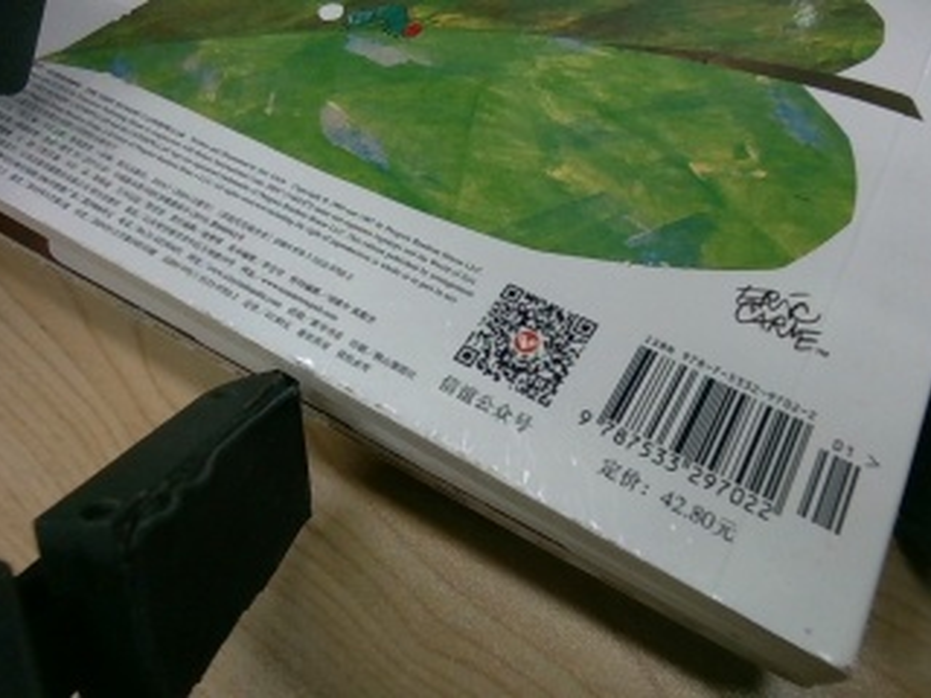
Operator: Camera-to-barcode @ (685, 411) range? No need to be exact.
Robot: 3 in
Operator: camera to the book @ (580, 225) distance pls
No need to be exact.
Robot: 3 in
